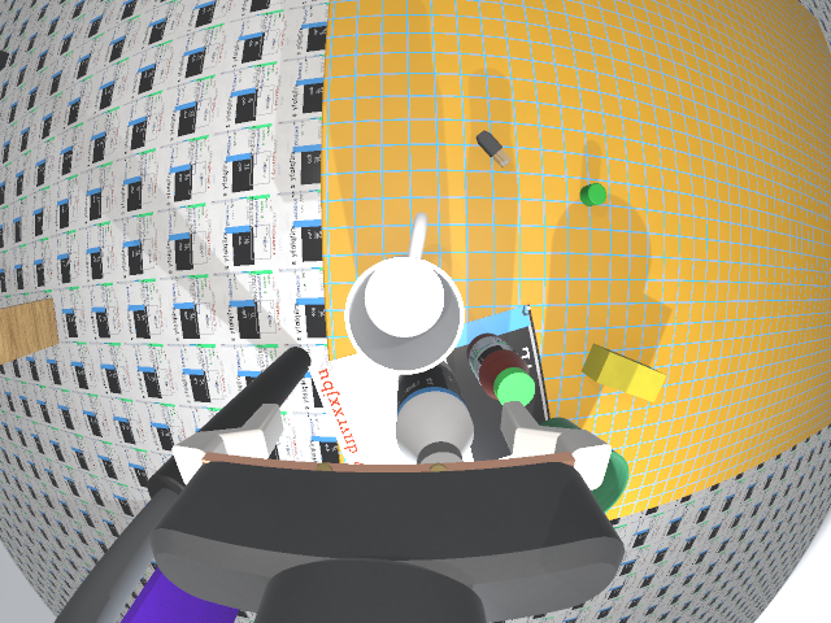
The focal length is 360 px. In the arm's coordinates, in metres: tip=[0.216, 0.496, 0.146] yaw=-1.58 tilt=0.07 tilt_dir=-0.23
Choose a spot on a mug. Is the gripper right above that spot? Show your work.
Mug: at (405, 310)
Spot straight below the gripper: (397, 324)
Error right in the image ≈ 0.009 m
Error up in the image ≈ 0.013 m
Image right, in the arm's axes = (cos(yaw), sin(yaw)) = (cos(-1.58), sin(-1.58)) = (-0.009, -1.000)
Image up, in the arm's axes = (-sin(yaw), cos(yaw)) = (1.000, -0.009)
Move = error right × image right + error up × image up = 0.009 × (-0.009, -1.000) + 0.013 × (1.000, -0.009) = (0.013, -0.009) m
New position = tip + move = (0.216, 0.496) + (0.013, -0.009) = (0.229, 0.487) m
Distance to move = √(0.013² + (-0.009)²) = 0.016 m
Lined up (within 0.02 m)? 0.016 < 0.02, so yes
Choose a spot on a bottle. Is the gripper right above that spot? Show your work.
Bottle: at (433, 417)
Spot straight below the gripper: (397, 324)
Error right in the image ≈ 0.025 m
Error up in the image ≈ -0.042 m
Image right, in the arm's axes = (cos(yaw), sin(yaw)) = (cos(-1.58), sin(-1.58)) = (-0.009, -1.000)
Image up, in the arm's axes = (-sin(yaw), cos(yaw)) = (1.000, -0.009)
Move = error right × image right + error up × image up = 0.025 × (-0.009, -1.000) + (-0.042) × (1.000, -0.009) = (-0.042, -0.025) m
New position = tip + move = (0.216, 0.496) + (-0.042, -0.025) = (0.174, 0.471) m
Distance to move = √((-0.042)² + (-0.025)²) = 0.049 m
Lined up (within 0.02 m)? 0.049 ≥ 0.02, so no
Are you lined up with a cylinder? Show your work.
Cylinder: at (592, 195)
Spot straight below the gripper: (397, 324)
Error right in the image ≈ 0.198 m
Error up in the image ≈ 0.128 m
Image right, in the arm's axes = (cos(yaw), sin(yaw)) = (cos(-1.58), sin(-1.58)) = (-0.009, -1.000)
Image up, in the arm's axes = (-sin(yaw), cos(yaw)) = (1.000, -0.009)
Move = error right × image right + error up × image up = 0.198 × (-0.009, -1.000) + 0.128 × (1.000, -0.009) = (0.126, -0.199) m
New position = tip + move = (0.216, 0.496) + (0.126, -0.199) = (0.342, 0.297) m
Distance to move = √(0.126² + (-0.199)²) = 0.236 m
Lined up (within 0.02 m)? 0.236 ≥ 0.02, so no
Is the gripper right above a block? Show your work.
Block: at (622, 373)
Spot straight below the gripper: (397, 324)
Error right in the image ≈ 0.236 m
Error up in the image ≈ -0.055 m
Image right, in the arm's axes = (cos(yaw), sin(yaw)) = (cos(-1.58), sin(-1.58)) = (-0.009, -1.000)
Image up, in the arm's axes = (-sin(yaw), cos(yaw)) = (1.000, -0.009)
Move = error right × image right + error up × image up = 0.236 × (-0.009, -1.000) + (-0.055) × (1.000, -0.009) = (-0.057, -0.236) m
New position = tip + move = (0.216, 0.496) + (-0.057, -0.236) = (0.159, 0.260) m
Distance to move = √((-0.057)² + (-0.236)²) = 0.243 m
Lined up (within 0.02 m)? 0.243 ≥ 0.02, so no
